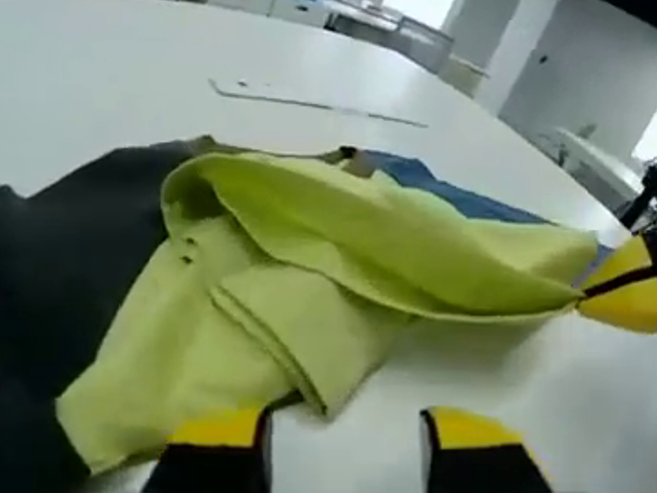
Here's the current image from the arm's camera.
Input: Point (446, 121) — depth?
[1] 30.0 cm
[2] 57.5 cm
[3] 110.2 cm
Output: [2]
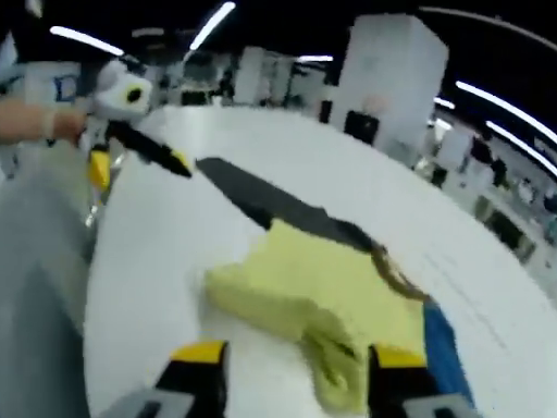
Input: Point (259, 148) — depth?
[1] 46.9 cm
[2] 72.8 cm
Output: [2]
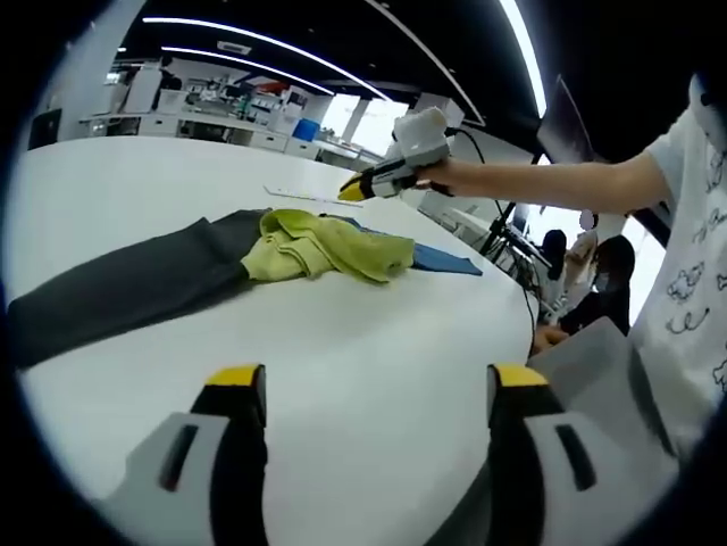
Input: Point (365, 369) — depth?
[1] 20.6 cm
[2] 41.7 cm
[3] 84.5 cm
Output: [1]
